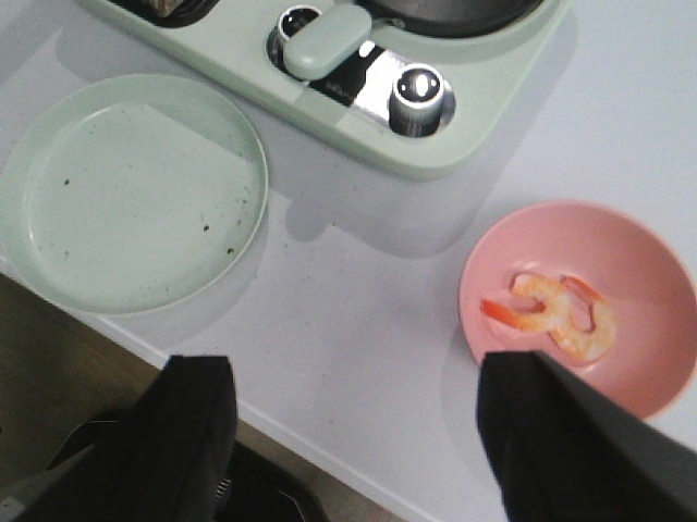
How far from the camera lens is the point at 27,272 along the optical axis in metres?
0.36

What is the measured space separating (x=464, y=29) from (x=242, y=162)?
17.8 centimetres

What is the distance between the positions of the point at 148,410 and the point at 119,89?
369mm

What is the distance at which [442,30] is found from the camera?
354mm

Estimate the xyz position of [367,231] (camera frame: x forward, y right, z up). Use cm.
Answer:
(38.1, 1.6, 1.2)

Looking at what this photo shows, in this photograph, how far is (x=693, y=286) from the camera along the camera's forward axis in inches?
11.96

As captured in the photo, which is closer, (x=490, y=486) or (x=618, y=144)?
(x=490, y=486)

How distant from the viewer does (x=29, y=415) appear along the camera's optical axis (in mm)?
1116

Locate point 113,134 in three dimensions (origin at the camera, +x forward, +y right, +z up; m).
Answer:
(0.402, -0.172, 0.085)

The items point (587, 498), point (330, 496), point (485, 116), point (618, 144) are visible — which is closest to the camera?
point (587, 498)

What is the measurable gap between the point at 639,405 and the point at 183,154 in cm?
33.6

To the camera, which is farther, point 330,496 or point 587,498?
point 330,496

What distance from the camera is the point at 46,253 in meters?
0.37

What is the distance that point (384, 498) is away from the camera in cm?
32.8

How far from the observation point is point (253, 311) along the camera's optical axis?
1.193 ft

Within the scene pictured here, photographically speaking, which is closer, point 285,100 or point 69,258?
point 285,100

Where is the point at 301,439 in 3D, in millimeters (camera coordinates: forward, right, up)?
(338, -28, -120)

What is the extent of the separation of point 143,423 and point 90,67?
0.41 metres

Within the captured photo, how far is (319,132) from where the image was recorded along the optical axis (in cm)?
36.0

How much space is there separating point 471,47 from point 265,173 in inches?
6.37

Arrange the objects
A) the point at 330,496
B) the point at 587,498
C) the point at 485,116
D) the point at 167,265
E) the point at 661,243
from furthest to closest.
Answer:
the point at 330,496 → the point at 167,265 → the point at 485,116 → the point at 661,243 → the point at 587,498

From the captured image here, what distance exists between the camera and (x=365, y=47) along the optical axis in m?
0.36
